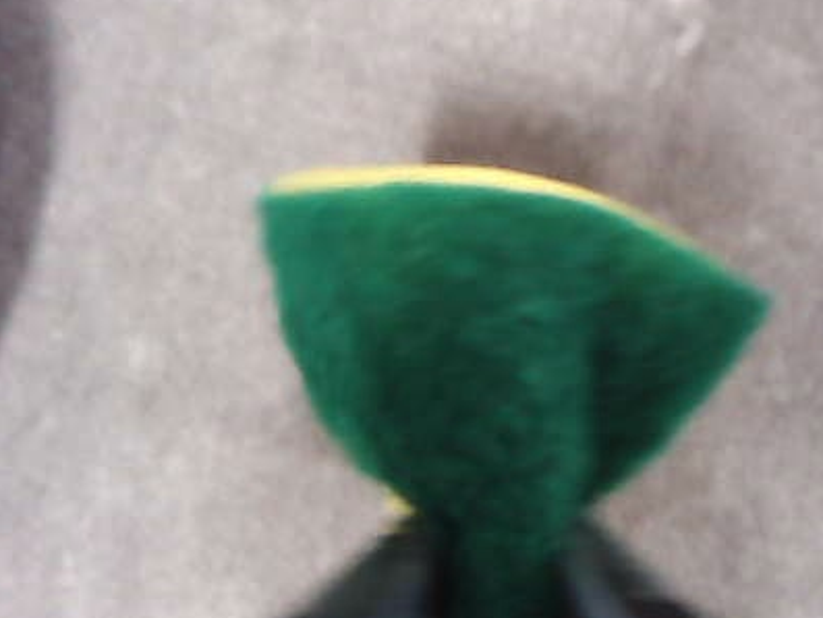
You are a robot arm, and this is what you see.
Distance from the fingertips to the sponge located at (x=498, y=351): 3.0 centimetres.
